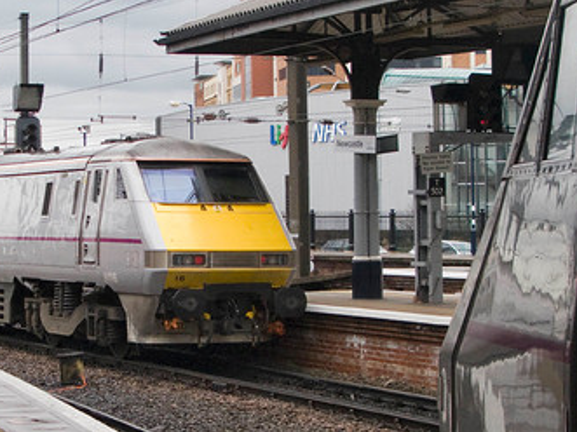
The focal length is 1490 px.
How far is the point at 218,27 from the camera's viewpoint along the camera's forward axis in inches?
932

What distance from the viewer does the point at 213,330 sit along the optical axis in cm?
1937

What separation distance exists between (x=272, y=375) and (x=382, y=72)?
7.12 meters

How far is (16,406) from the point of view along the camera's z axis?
44.2ft

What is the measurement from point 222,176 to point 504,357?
1483 centimetres

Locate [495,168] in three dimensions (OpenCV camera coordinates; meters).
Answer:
(6.50, -1.48, 47.49)

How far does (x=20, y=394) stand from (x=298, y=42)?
11.4 m

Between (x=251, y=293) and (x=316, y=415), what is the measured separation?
4003 mm

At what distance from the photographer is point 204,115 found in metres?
54.7

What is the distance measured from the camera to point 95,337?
20.4m

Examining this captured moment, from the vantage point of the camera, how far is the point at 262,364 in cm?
2116

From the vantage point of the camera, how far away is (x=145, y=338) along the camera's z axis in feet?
63.0

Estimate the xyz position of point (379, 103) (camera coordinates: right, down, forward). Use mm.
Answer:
(1453, -1805, 24349)

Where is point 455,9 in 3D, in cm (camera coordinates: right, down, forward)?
(235, -291, 2147)

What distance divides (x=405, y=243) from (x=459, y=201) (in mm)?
7016

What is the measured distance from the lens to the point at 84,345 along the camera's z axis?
74.3 ft

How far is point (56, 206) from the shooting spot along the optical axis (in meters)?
20.8

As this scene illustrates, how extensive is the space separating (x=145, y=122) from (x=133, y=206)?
58653 mm
